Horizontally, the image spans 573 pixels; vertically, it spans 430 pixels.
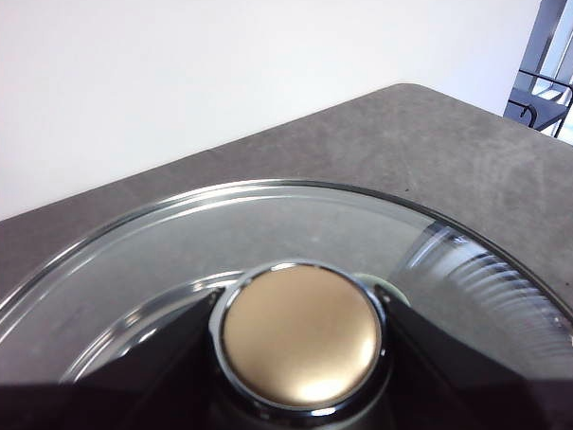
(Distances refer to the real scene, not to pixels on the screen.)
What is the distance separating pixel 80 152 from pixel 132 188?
3.32 inches

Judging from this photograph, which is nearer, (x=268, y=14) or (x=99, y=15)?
(x=99, y=15)

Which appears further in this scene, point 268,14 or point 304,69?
point 304,69

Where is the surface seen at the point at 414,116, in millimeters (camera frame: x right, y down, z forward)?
(260, -199, 868)

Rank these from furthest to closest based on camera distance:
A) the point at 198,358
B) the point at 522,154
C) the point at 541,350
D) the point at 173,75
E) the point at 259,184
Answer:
the point at 522,154, the point at 173,75, the point at 259,184, the point at 541,350, the point at 198,358

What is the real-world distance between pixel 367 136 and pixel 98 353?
0.706 meters

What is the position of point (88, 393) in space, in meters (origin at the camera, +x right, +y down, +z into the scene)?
(-0.031, 0.028, 0.068)

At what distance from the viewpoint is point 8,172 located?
1.878 ft

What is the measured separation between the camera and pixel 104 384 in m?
0.079

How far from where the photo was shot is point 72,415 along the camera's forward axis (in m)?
0.062

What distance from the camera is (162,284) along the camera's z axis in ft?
0.561

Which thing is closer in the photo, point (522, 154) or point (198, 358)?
point (198, 358)

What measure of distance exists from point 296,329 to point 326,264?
20mm

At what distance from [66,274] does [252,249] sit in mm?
71

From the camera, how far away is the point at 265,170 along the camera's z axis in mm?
703

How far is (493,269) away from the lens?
165 millimetres

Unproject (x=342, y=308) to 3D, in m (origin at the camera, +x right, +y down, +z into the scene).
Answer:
(0.013, 0.022, 0.102)

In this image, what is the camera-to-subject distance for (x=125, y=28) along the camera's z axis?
569 mm

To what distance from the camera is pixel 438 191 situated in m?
0.663

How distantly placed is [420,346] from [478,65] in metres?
1.334

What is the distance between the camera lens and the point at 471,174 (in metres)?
0.704

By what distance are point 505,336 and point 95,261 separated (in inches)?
6.10

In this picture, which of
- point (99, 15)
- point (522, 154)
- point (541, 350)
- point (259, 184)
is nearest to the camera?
point (541, 350)
